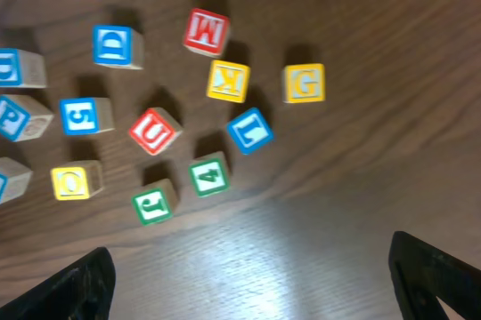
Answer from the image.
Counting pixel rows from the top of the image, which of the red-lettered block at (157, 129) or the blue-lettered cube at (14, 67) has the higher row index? the red-lettered block
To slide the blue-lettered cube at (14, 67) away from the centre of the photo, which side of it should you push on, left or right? right
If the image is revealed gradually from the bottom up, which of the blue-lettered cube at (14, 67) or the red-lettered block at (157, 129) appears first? the red-lettered block
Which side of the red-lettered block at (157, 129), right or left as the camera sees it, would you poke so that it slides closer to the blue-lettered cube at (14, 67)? right
